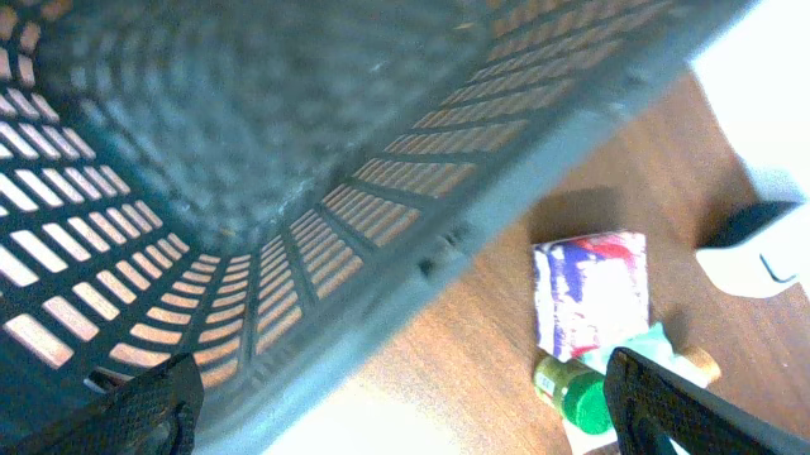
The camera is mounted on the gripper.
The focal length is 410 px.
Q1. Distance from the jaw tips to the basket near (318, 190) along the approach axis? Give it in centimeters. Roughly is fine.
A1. 29

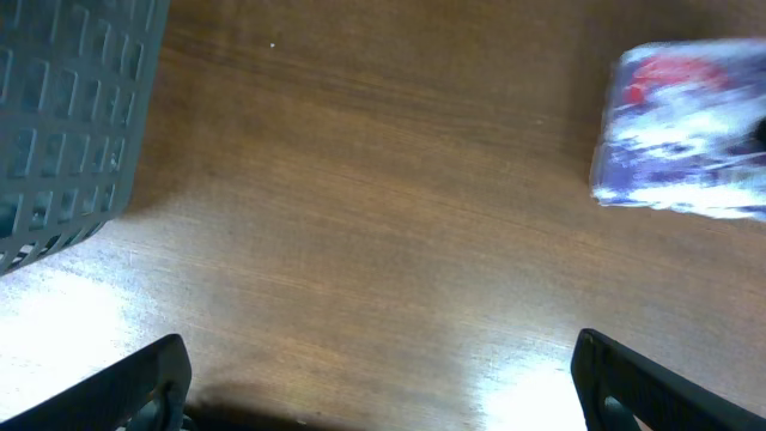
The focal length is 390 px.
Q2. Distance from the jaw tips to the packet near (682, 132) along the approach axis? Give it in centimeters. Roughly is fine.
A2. 22

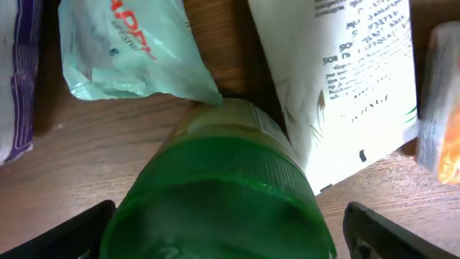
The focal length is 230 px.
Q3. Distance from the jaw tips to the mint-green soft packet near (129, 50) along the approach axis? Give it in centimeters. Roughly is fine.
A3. 2

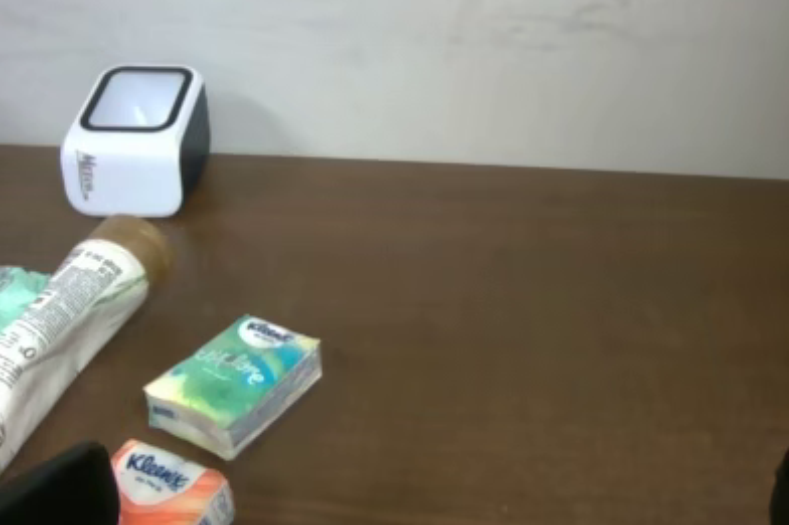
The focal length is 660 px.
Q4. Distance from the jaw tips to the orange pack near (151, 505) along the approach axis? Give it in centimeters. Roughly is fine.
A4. 12

